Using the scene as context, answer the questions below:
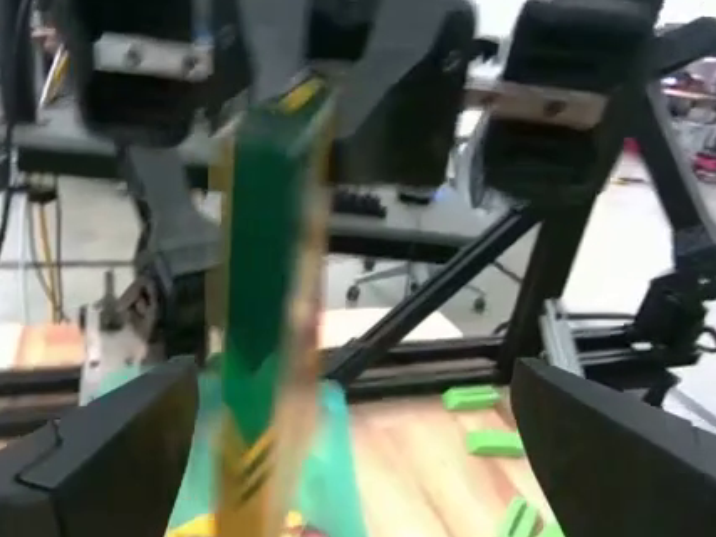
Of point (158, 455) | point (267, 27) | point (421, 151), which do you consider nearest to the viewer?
point (158, 455)

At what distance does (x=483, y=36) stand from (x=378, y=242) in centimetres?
64.3

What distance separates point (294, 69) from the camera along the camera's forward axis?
0.428 ft

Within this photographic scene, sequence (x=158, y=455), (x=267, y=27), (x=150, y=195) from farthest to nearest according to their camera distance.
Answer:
(x=150, y=195) → (x=267, y=27) → (x=158, y=455)

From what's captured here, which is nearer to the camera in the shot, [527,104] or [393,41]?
[393,41]

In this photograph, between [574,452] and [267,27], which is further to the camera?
[267,27]

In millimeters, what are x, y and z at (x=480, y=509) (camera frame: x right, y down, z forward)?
(95, 189, 431)

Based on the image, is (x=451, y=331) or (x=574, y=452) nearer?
(x=574, y=452)

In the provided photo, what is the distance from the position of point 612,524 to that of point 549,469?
1.6cm

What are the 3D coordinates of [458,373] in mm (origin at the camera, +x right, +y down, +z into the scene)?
(104, 111, 581)

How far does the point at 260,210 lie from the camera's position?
0.06m

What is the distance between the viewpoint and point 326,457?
0.44 meters

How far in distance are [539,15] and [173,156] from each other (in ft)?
1.10

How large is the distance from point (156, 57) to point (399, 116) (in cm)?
8.8

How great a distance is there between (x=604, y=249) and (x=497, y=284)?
874 mm

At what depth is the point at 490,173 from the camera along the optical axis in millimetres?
194

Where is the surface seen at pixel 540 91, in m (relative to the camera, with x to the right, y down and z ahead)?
(0.060, -0.059, 0.187)

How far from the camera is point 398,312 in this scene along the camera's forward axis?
1.693 feet

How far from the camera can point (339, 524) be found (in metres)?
0.39

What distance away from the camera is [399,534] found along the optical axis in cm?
39.3

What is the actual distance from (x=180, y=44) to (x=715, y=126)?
524.0 cm

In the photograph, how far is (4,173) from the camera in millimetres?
757

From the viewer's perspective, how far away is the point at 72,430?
0.07m
